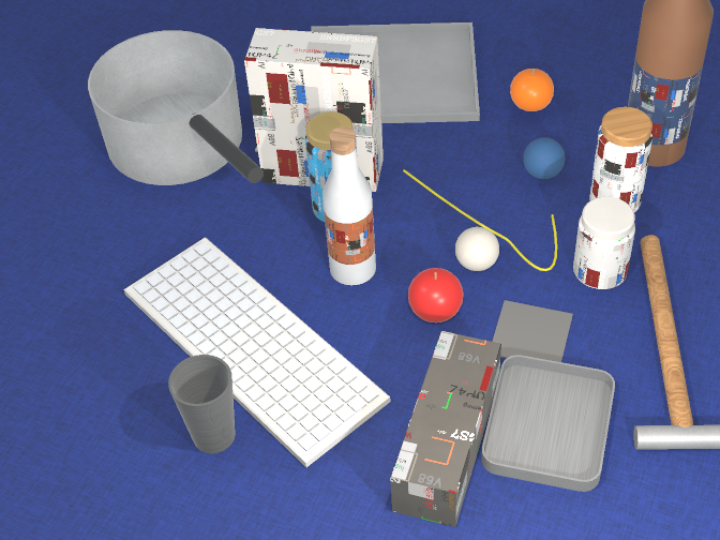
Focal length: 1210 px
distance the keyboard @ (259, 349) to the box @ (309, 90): 0.34 m
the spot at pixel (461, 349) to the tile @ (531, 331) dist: 0.14 m
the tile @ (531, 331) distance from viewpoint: 1.49 m
